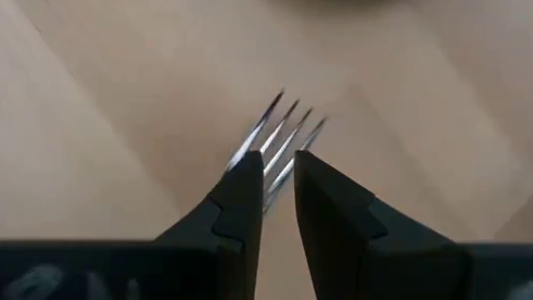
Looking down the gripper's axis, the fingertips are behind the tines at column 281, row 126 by 5 cm.
